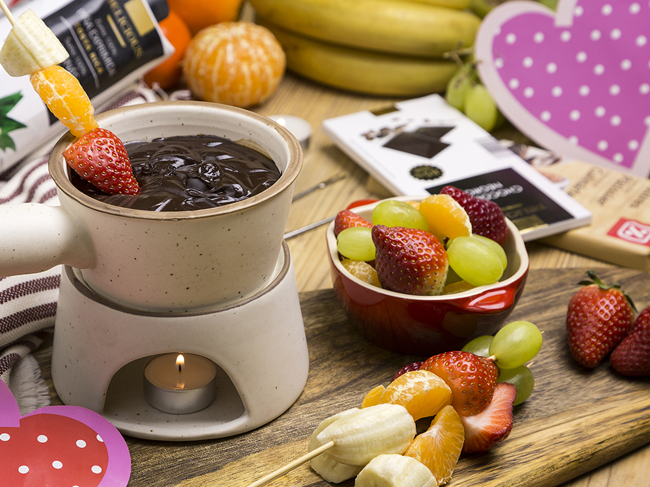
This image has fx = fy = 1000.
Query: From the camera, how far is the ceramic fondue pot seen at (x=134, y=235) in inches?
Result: about 18.8 in
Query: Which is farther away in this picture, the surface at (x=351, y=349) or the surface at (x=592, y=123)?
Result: the surface at (x=592, y=123)
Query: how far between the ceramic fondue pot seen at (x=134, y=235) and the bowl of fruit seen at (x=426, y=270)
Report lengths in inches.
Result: about 6.6 in
